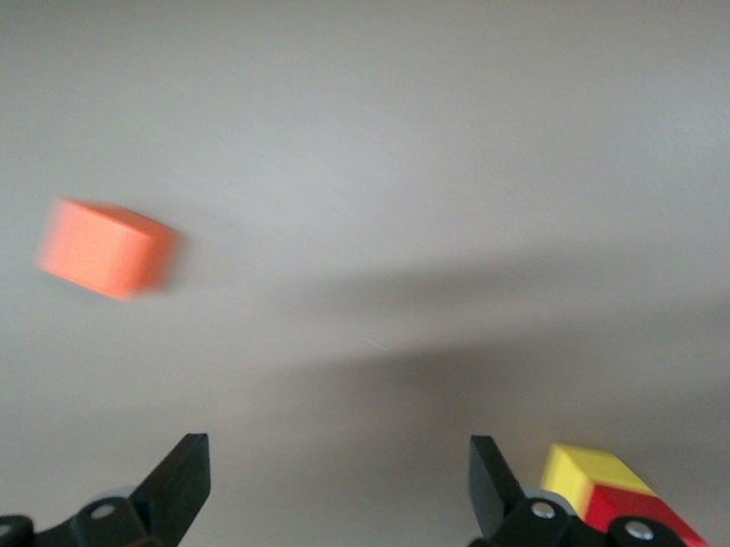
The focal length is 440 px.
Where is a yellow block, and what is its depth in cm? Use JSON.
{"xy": [574, 470], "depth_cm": 31.3}
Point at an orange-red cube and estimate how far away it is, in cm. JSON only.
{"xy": [105, 247], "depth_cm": 28.6}
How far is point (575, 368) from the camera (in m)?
0.337
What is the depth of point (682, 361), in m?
0.334
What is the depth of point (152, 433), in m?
0.353
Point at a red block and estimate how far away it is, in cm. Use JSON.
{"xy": [609, 501], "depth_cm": 26.9}
